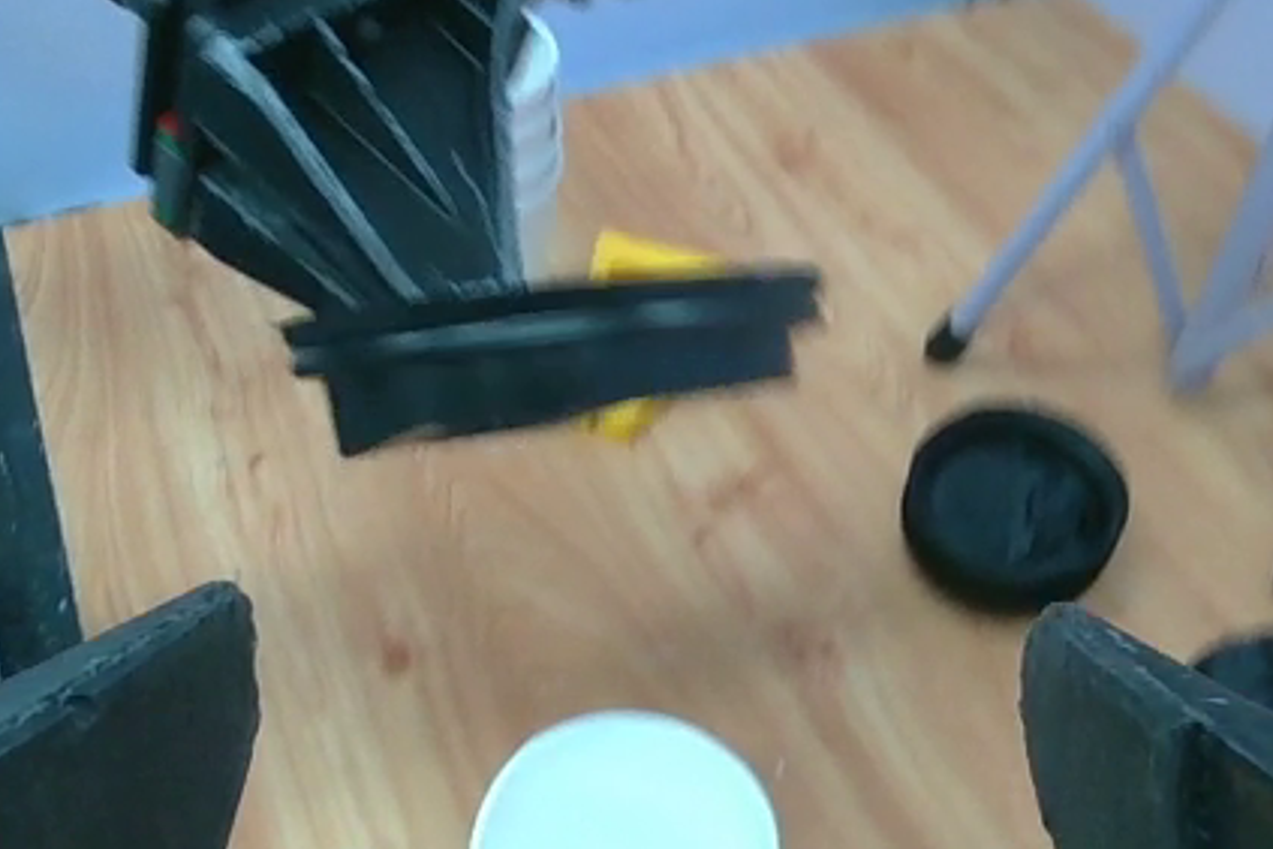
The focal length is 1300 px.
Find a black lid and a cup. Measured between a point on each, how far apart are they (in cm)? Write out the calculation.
Black lid: pixel (1015, 486), depth ≈ 55.5 cm
Cup: pixel (624, 832), depth ≈ 39.8 cm
Offset in the image plane ≈ 19.1 cm
Depth offset = 55.5 − 39.8 = 15.7 cm
Total distance = √(offset in the image plane² + depth offset²) = √(19.1² + 15.7²) = 24.7 cm
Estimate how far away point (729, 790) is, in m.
0.382
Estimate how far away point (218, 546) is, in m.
0.565
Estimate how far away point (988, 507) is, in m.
0.549
